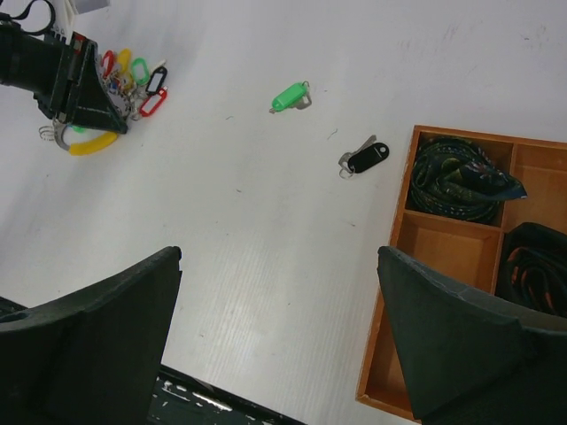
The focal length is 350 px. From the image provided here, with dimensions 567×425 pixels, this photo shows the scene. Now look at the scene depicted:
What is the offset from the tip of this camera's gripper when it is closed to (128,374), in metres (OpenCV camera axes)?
(-0.043, 0.029, -0.051)

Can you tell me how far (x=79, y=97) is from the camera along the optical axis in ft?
1.322

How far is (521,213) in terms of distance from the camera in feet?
1.087

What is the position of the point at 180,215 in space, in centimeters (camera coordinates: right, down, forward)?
(-12.7, 0.2, 42.6)

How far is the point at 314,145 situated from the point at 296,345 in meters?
0.223

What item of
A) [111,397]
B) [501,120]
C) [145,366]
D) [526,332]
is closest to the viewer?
[526,332]

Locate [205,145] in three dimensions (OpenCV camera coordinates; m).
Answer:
(-0.100, -0.087, 0.441)

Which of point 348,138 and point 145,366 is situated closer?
point 145,366

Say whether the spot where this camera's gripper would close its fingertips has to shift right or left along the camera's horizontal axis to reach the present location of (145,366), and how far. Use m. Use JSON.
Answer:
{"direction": "left", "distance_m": 0.043}

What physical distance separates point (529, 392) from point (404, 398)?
0.970ft

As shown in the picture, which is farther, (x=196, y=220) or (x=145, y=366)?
(x=196, y=220)

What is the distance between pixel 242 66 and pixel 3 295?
17.45 inches

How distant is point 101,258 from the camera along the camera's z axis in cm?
43.8

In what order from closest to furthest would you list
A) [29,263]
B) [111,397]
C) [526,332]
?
[526,332] < [111,397] < [29,263]

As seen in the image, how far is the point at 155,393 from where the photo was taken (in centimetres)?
37.9

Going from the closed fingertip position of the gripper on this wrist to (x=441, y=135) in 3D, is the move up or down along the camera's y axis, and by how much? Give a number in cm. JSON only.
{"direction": "up", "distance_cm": 9.1}

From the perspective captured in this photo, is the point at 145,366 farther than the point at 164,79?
No

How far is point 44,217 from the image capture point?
18.69 inches

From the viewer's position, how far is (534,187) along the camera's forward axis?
0.334m

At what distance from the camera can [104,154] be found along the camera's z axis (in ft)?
1.559

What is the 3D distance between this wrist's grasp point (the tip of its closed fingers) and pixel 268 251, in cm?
24.1

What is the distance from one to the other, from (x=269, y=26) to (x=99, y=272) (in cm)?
39.1

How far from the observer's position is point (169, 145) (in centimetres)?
45.3

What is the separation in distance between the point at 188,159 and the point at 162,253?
332 millimetres

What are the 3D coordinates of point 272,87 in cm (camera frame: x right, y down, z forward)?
(-1.4, -16.0, 43.7)

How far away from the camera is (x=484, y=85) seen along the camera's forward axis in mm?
375

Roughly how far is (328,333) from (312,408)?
74mm
